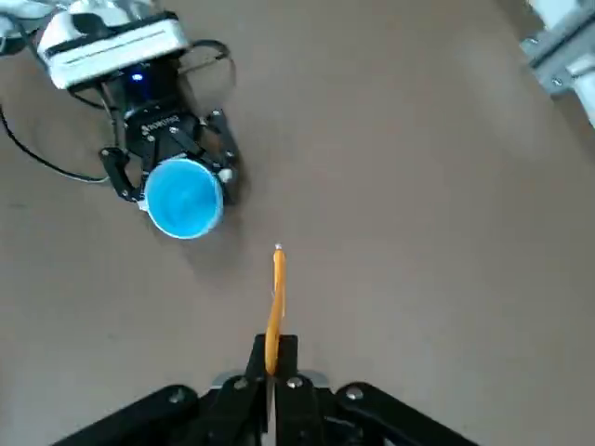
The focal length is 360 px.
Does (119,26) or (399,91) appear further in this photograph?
(399,91)

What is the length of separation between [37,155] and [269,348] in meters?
0.47

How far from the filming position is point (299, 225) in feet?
1.43

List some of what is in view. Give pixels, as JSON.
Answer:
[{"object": "orange brush", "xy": [276, 311]}]

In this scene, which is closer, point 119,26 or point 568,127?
point 119,26

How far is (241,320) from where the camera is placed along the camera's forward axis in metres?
0.43

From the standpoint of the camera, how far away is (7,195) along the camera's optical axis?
44.6 cm

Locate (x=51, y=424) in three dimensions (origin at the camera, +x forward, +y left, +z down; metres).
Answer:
(0.424, 0.293, 0.237)

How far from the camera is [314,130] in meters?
0.44

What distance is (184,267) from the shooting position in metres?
0.43

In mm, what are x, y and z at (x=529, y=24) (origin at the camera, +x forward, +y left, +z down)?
(446, -288, -250)

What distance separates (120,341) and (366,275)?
0.31 meters

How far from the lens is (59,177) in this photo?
0.45m

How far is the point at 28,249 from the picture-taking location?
44.0 cm

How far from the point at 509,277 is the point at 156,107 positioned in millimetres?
443

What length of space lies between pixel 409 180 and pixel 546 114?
18.8 cm

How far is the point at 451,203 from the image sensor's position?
0.43 m

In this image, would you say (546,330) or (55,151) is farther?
(55,151)
